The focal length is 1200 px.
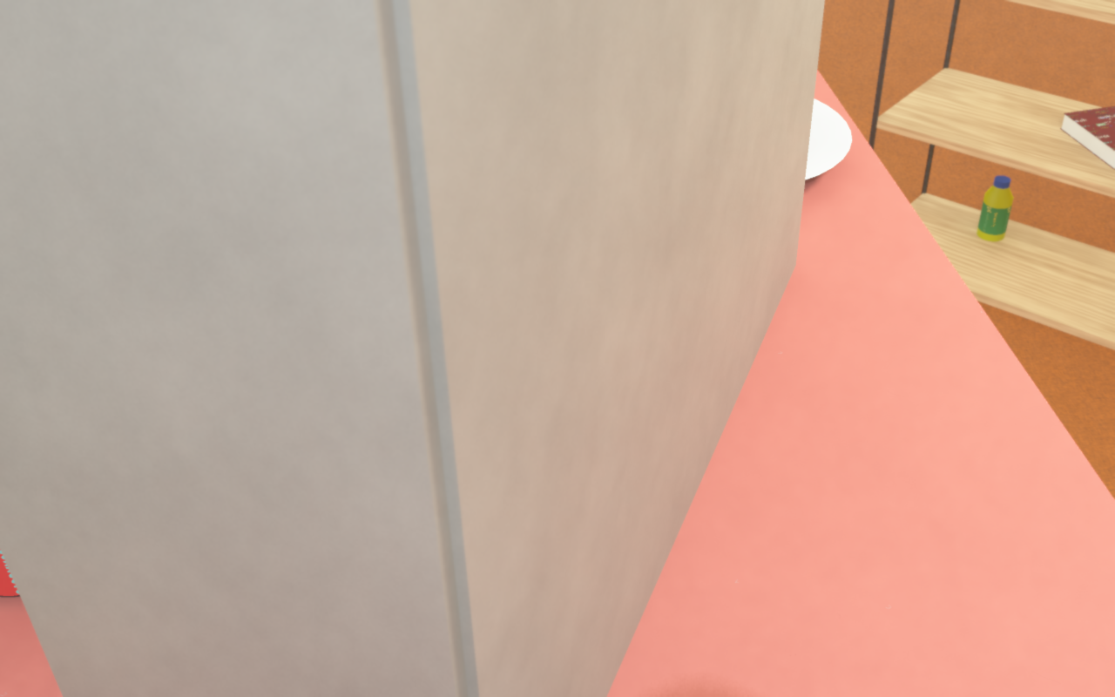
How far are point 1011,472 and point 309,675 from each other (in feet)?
1.250

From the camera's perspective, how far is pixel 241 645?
0.354 m

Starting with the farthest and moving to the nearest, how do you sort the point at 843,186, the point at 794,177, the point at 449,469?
1. the point at 843,186
2. the point at 794,177
3. the point at 449,469

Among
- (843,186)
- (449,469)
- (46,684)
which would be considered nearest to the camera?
(449,469)

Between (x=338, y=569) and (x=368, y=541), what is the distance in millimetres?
18

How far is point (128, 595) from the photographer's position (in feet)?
1.187

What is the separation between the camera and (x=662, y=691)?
48.9 cm

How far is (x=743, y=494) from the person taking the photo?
0.581 m

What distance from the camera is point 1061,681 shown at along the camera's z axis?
1.601 ft

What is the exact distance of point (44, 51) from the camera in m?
0.249

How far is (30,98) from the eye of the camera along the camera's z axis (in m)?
0.258

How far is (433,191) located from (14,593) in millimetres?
388

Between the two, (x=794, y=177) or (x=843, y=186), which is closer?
(x=794, y=177)

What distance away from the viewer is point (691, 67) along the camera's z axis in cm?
41.2

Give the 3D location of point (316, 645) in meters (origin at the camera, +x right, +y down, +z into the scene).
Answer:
(-0.068, 0.083, 0.338)

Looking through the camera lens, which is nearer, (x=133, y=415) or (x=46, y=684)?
(x=133, y=415)

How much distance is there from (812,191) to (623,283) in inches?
18.36

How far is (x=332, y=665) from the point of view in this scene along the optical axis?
0.341 m

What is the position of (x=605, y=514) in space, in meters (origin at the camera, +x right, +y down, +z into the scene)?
(0.017, 0.059, 0.426)

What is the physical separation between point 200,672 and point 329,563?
0.089 m

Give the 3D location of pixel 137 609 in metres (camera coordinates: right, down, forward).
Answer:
(-0.127, 0.079, 0.365)

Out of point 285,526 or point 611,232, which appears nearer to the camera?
point 285,526

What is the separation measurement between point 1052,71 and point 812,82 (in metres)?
2.674
